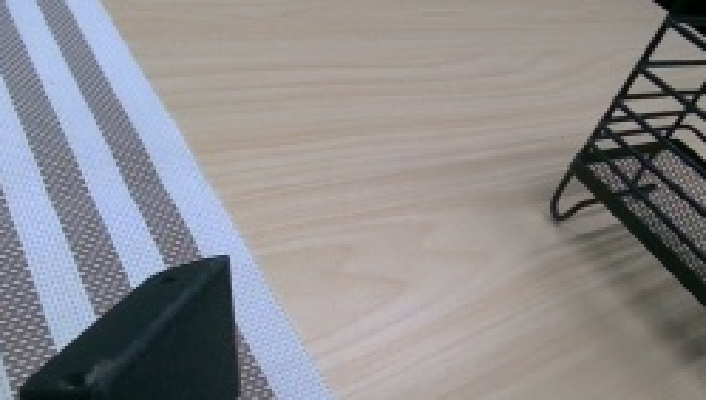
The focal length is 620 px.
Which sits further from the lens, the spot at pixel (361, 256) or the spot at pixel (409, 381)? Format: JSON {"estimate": "spot at pixel (361, 256)"}
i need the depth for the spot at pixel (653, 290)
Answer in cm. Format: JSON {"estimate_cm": 24.2}
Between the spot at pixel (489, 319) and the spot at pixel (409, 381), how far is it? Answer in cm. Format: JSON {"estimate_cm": 4.3}
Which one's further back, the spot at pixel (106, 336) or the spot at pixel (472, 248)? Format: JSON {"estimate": "spot at pixel (472, 248)"}
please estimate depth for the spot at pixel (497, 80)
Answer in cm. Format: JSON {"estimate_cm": 35.2}
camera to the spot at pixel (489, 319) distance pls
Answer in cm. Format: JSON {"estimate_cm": 20.9}
